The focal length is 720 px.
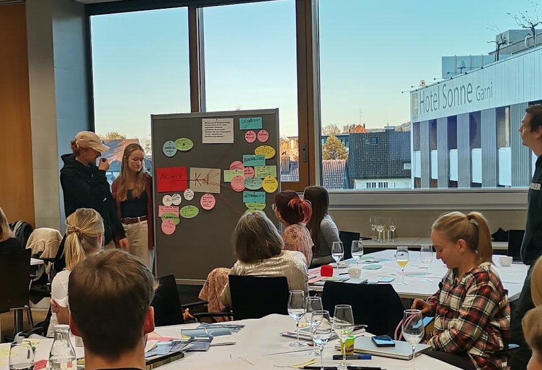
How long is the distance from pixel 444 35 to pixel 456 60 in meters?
0.28

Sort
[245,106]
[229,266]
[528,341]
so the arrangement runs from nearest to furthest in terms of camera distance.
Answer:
[528,341]
[229,266]
[245,106]

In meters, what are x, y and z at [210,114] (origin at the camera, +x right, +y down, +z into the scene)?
(-0.59, -0.68, 7.00)

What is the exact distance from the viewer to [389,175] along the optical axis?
7768mm

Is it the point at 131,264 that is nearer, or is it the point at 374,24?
the point at 131,264

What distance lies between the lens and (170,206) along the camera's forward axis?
709 cm

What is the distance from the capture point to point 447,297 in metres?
3.42

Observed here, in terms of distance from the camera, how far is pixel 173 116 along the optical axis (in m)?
7.14

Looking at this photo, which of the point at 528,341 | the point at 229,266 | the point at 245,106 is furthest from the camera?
the point at 245,106

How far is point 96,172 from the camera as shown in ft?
21.6

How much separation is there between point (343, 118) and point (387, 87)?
0.57 m

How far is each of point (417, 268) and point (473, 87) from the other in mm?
2992

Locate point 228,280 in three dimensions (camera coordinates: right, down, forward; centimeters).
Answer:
(-24, 54, 408)

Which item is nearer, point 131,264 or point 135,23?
point 131,264

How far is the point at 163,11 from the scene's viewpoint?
841 cm

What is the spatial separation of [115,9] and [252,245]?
17.1 feet

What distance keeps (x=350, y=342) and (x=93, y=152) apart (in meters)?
4.19

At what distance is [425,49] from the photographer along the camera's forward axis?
7.57m

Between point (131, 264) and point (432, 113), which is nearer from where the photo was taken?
point (131, 264)

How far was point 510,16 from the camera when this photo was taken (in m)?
7.29

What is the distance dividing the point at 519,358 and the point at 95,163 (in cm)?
443

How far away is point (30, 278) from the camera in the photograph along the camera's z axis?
5.92 m

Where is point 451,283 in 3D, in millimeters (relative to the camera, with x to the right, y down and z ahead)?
(868, 474, 3478)
